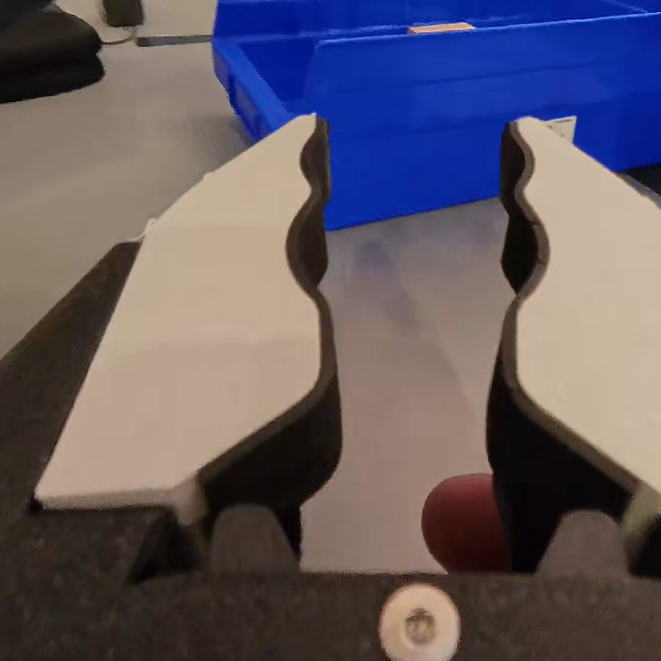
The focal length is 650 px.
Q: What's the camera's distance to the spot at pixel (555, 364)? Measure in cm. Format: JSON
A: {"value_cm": 7.5}
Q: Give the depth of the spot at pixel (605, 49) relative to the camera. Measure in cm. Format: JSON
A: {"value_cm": 30.4}
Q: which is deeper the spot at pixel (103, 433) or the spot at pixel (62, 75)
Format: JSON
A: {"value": "spot at pixel (62, 75)"}
